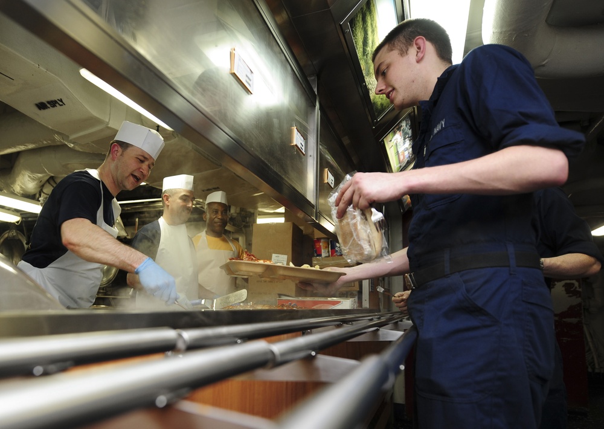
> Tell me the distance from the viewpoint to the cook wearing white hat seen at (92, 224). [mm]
2102 mm
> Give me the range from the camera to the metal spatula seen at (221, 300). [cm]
226.9 cm
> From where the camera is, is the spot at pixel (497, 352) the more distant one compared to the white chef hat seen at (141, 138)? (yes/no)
no
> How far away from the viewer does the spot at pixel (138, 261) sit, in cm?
212.6 cm
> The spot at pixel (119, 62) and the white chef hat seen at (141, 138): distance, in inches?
39.7 in
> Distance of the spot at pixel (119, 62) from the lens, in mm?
1478 mm
